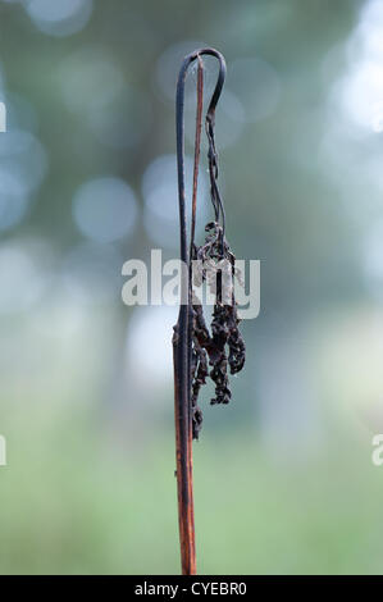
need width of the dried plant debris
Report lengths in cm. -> 1.5
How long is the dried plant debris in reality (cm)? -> 7.7
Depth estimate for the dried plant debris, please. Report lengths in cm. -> 29.5
